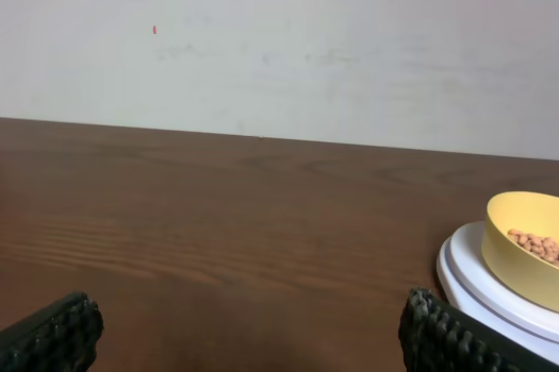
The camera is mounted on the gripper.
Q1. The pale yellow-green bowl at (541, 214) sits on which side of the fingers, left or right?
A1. right

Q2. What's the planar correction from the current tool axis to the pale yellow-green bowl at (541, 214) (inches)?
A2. 10.8 in to the right and 3.6 in down

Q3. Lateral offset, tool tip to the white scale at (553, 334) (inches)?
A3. 8.8 in to the right

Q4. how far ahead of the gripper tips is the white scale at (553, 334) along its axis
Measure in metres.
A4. 0.114 m

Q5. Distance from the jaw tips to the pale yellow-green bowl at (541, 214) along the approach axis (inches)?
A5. 8.4 in

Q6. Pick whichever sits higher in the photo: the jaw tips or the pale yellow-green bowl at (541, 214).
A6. the pale yellow-green bowl at (541, 214)

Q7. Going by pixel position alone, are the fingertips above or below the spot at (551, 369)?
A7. above

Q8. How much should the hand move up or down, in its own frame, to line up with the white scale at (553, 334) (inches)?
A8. 5.4 in down

